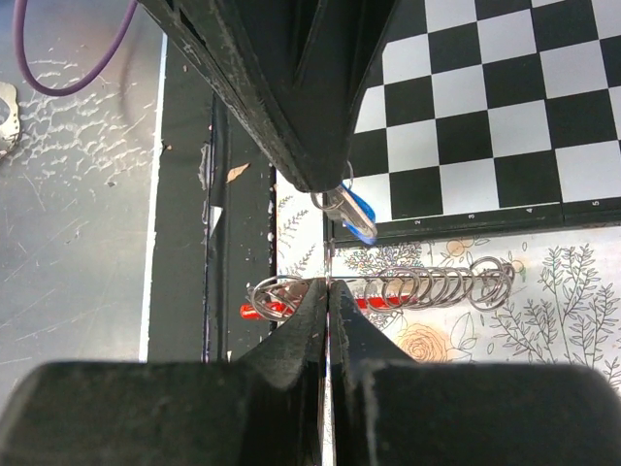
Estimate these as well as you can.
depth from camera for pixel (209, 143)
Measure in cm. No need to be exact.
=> Approx. 39 cm.
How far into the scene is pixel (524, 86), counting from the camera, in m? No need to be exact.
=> Approx. 0.28 m.
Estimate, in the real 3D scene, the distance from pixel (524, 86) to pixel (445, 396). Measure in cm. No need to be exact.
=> Approx. 30 cm.
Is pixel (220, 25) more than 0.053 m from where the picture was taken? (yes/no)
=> Yes.
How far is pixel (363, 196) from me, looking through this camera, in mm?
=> Approx. 305 mm.
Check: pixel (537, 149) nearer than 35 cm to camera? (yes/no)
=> Yes.
